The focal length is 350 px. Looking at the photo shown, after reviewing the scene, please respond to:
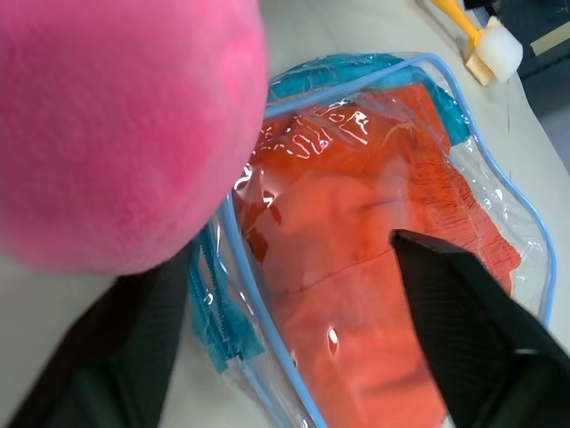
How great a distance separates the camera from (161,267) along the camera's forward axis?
0.231 feet

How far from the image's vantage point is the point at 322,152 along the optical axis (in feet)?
0.525

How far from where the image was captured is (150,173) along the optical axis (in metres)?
0.055

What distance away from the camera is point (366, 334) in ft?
0.453

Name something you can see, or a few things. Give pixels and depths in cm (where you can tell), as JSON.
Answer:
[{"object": "cloth", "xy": [356, 232]}, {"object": "pouch", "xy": [445, 80]}, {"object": "pom-pom", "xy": [116, 115], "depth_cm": 5.4}]

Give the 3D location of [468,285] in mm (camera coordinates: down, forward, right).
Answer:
(14, 67, 37)

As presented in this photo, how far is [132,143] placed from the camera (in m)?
0.054

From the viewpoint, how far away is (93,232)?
0.056m

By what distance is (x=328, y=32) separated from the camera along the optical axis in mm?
249

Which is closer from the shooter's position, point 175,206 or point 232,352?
point 175,206

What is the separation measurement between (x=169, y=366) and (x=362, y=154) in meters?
0.123

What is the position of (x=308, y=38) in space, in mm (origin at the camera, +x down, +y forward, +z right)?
(-113, 228, 19)

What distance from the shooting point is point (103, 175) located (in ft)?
0.177

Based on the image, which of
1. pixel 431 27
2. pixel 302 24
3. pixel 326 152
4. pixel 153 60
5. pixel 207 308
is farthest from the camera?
pixel 431 27

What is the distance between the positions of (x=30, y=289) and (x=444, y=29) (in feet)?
1.620

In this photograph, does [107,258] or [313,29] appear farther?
[313,29]

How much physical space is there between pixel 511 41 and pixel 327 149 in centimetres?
41.6
